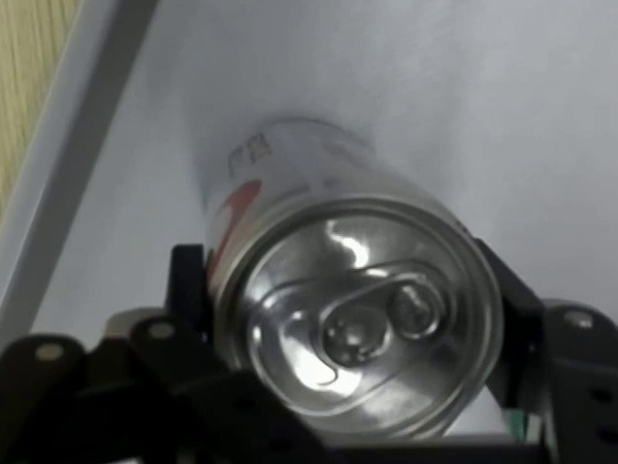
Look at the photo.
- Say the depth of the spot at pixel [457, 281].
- 145 millimeters
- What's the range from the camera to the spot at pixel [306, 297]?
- 143 millimeters
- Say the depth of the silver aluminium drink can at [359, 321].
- 145 millimeters
